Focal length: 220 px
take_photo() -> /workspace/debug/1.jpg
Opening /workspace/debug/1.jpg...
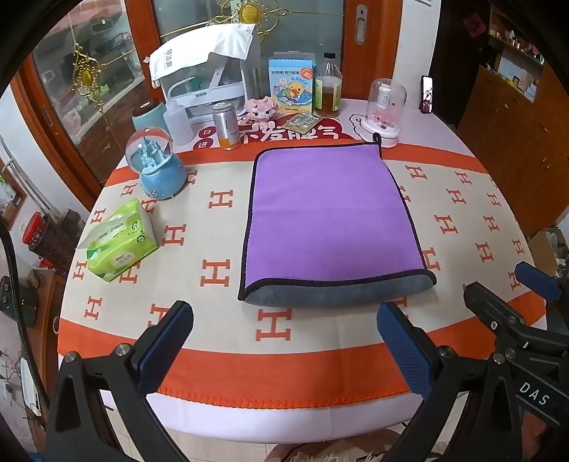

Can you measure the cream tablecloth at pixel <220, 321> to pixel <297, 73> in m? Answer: 0.599
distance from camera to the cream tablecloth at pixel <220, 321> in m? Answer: 0.277
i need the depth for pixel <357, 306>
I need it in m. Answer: 0.282
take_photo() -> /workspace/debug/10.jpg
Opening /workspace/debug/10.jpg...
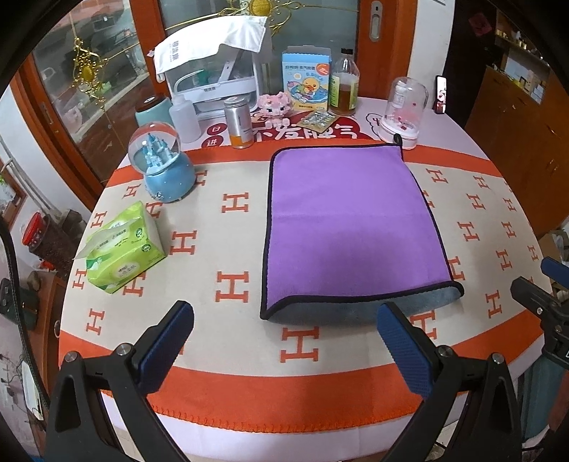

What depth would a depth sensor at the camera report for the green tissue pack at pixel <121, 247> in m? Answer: 0.257
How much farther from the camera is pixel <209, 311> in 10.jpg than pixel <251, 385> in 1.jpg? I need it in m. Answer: 0.040
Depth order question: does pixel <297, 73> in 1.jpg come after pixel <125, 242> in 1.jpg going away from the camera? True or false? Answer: true
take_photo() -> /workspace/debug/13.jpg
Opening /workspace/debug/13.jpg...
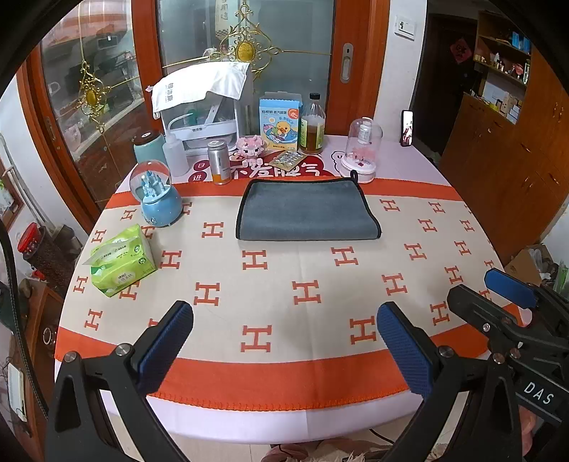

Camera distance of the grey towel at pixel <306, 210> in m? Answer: 0.480
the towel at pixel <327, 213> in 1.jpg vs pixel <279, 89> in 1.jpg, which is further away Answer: pixel <279, 89> in 1.jpg
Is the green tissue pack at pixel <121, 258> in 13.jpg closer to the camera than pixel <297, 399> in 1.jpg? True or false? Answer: false
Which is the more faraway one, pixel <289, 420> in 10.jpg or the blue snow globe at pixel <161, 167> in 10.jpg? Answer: blue snow globe at pixel <161, 167> in 10.jpg
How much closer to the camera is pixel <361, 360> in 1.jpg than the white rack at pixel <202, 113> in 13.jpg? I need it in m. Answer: 0.345
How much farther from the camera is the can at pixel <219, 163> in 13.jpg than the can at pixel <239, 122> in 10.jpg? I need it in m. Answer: 0.109
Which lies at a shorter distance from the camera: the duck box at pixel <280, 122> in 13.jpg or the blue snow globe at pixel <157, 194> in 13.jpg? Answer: blue snow globe
